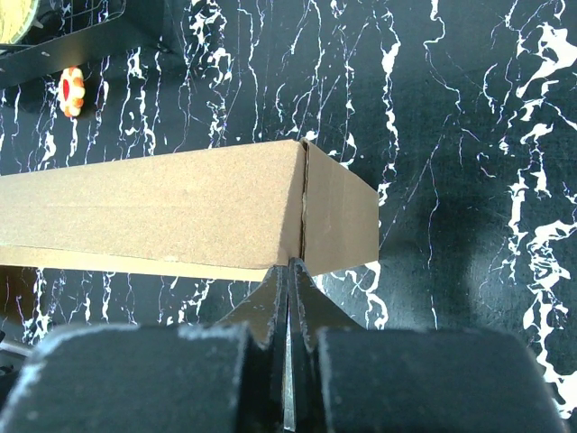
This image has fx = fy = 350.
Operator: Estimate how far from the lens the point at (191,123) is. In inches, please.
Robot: 15.9in
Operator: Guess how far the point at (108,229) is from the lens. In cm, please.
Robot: 17.0cm
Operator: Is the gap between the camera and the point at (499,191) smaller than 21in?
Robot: yes
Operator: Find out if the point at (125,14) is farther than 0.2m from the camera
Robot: yes
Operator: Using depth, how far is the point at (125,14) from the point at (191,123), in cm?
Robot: 12.1cm
